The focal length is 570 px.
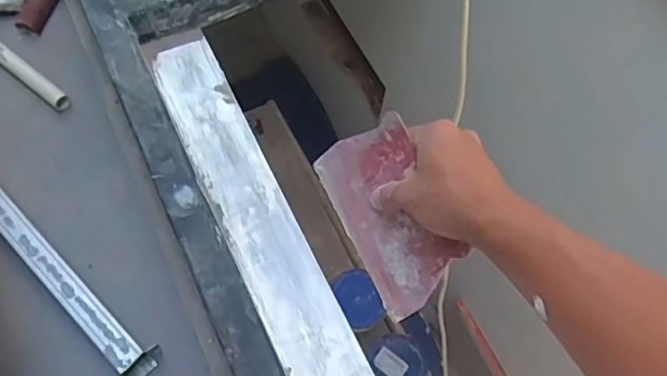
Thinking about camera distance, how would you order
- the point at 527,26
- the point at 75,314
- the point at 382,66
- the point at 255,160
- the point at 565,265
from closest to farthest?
the point at 565,265 < the point at 255,160 < the point at 75,314 < the point at 527,26 < the point at 382,66

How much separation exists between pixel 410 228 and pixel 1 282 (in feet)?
1.727

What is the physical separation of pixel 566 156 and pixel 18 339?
148.6 cm

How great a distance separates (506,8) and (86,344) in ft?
4.723

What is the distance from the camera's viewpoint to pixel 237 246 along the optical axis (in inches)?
21.37

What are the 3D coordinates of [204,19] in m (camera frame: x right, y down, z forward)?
(-0.144, -0.187, 0.632)

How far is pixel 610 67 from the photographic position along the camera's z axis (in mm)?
1440

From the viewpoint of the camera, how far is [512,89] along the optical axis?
1752mm

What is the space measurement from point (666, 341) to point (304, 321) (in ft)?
1.018

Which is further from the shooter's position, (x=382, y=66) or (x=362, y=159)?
(x=382, y=66)

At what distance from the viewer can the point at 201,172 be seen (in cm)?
57.2

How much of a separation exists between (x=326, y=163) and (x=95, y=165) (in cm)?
39.7

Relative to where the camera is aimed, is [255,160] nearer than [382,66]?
Yes

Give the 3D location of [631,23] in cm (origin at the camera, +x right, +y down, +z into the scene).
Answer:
(70.0, -38.7, 133.2)

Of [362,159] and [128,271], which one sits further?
[128,271]

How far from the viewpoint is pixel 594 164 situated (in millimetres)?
1592

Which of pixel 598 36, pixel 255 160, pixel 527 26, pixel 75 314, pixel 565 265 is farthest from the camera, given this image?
pixel 527 26

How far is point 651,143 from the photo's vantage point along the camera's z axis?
1.412 metres

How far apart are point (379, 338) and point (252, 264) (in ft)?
7.212

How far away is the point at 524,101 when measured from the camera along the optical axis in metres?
1.752

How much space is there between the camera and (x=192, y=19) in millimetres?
625

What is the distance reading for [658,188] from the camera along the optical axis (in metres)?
1.448

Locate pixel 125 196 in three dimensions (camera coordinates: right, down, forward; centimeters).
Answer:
(-28.0, 1.1, 76.3)
